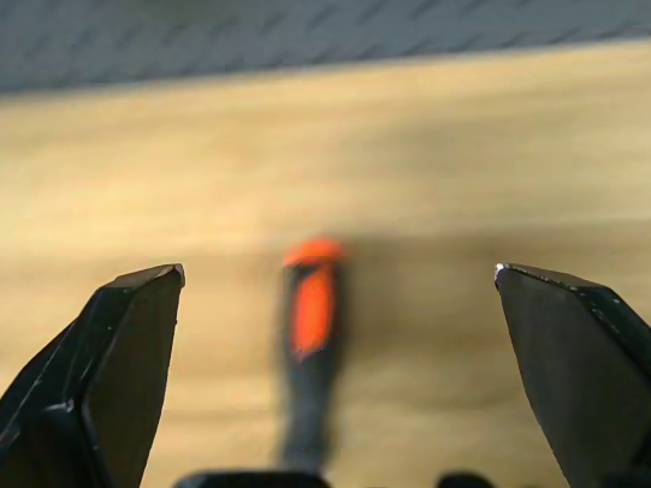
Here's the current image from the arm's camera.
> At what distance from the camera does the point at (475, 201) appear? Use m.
Around 0.216 meters.
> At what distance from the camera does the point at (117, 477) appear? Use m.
Around 0.068 meters.
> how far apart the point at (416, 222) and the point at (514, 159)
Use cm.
Around 5.7 centimeters.
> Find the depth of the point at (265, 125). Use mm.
Around 247 millimeters.
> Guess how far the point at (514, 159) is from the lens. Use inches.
Around 8.8 inches.
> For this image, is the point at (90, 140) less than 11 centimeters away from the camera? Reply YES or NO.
NO.
